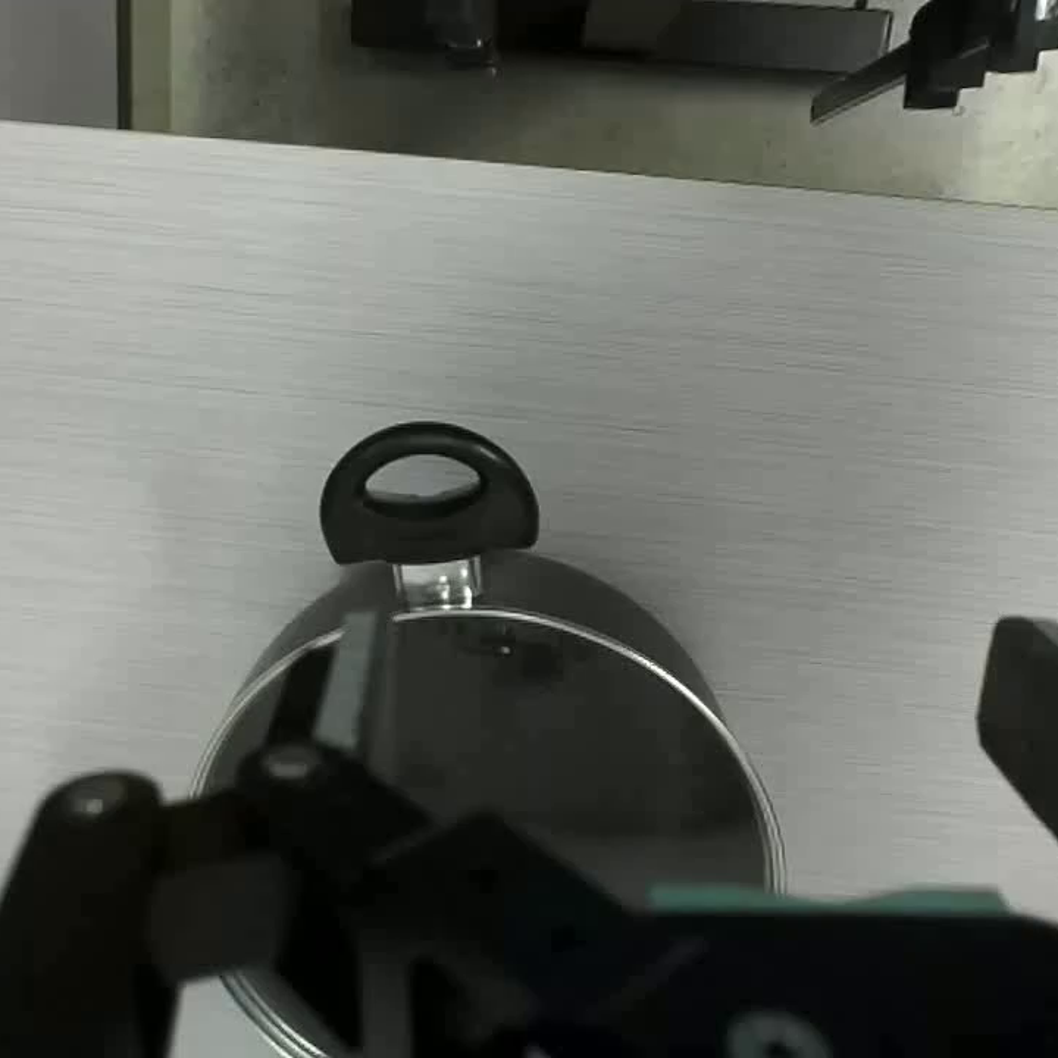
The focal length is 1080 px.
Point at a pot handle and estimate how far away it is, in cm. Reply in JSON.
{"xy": [484, 519], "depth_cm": 40.3}
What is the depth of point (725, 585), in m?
0.520
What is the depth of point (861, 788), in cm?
54.7
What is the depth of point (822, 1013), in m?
0.083
